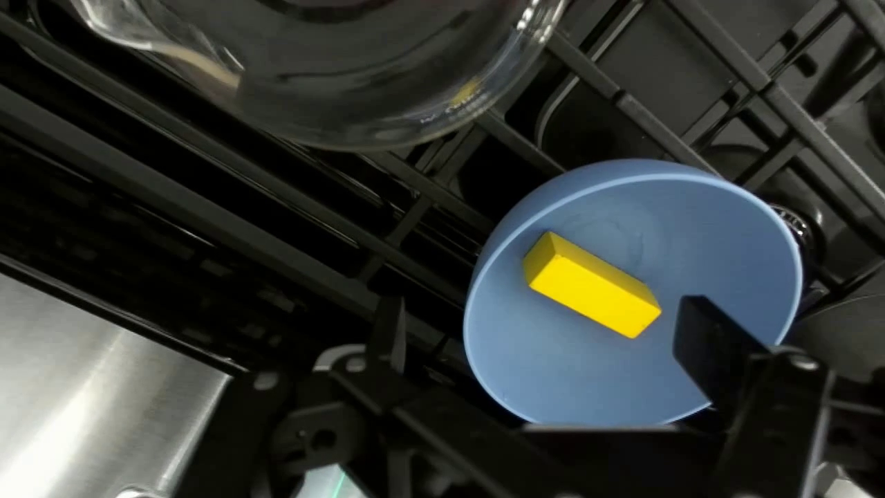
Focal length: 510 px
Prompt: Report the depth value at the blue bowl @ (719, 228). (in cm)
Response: 26.3 cm

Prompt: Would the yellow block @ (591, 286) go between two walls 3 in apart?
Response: yes

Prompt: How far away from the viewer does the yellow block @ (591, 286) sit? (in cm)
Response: 29.5 cm

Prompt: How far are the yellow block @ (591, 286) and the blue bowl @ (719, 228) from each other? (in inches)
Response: 2.9 in

